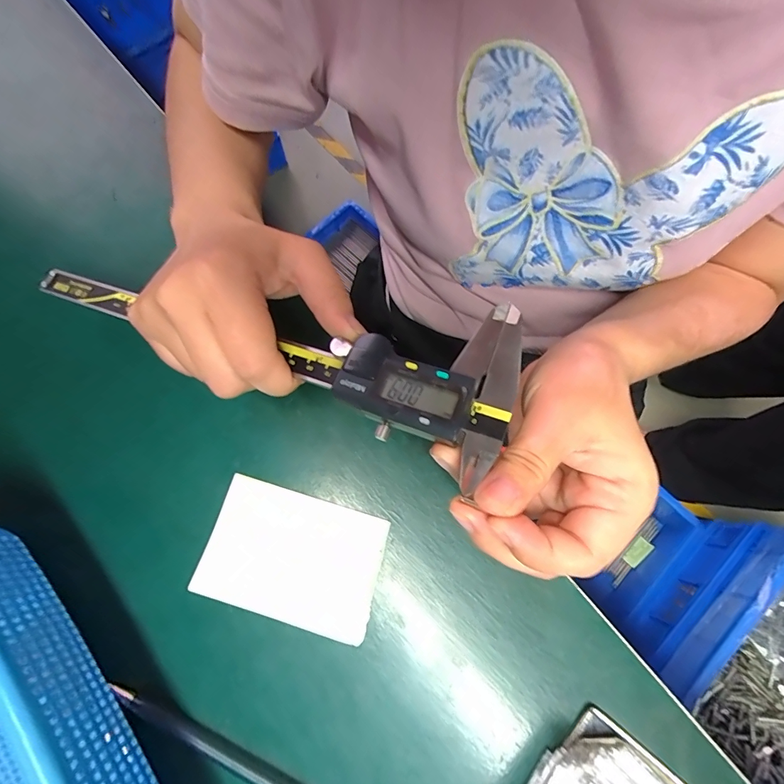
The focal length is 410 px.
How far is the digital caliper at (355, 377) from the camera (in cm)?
20.6
